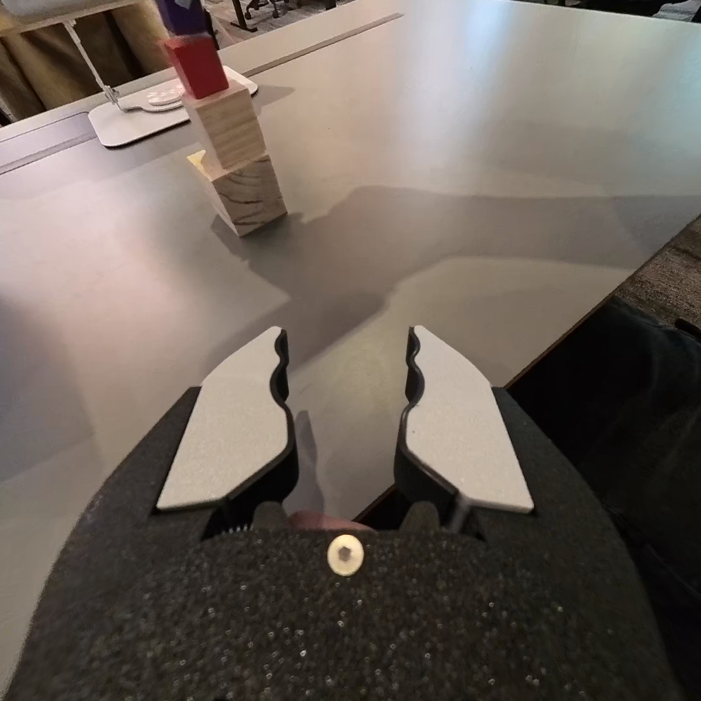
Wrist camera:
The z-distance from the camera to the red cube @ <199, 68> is 19 centimeters.
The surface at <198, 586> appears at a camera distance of 5 centimeters.
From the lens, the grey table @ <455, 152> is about 29 centimeters away.
